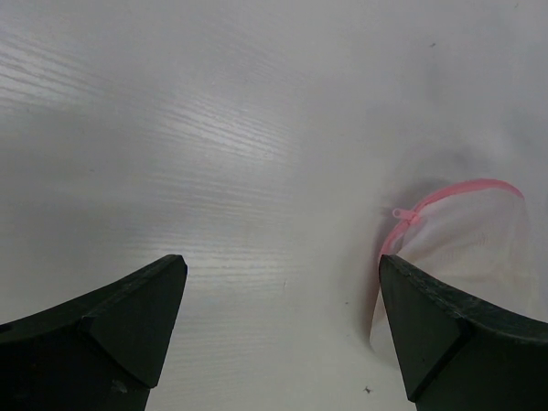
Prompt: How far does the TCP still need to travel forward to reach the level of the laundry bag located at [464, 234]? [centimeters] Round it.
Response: About 11 centimeters.

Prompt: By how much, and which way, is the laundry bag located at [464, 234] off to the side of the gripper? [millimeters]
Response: Right 155 millimeters.

